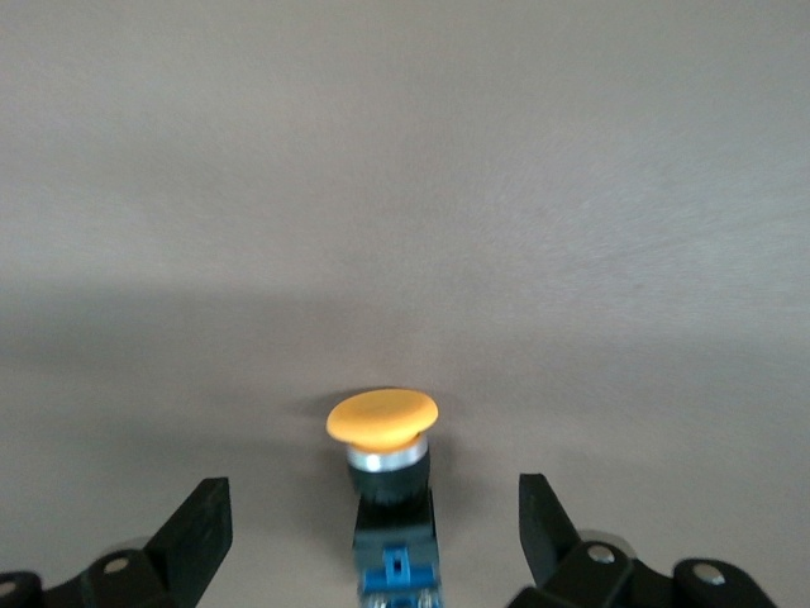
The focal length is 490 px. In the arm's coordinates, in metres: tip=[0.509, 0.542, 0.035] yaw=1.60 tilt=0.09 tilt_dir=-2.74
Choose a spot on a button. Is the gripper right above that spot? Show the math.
Button: at (385, 475)
Where the gripper would land: (376, 482)
Gap right in the image ≈ 0.003 m
Gap up in the image ≈ 0.002 m
Image right, in the arm's axes = (cos(yaw), sin(yaw)) = (cos(1.60), sin(1.60)) = (-0.029, 1.000)
Image up, in the arm's axes = (-sin(yaw), cos(yaw)) = (-1.000, -0.029)
Move = gap right × image right + gap up × image up = 0.003 × (-0.029, 1.000) + 0.002 × (-1.000, -0.029) = (-0.002, 0.003) m
Goal = tip + move = (0.509, 0.542) + (-0.002, 0.003) = (0.507, 0.545) m
Distance to move = √((-0.002)² + 0.003²) = 0.004 m
Lined up (within 0.02 m)? 0.004 < 0.02, so yes
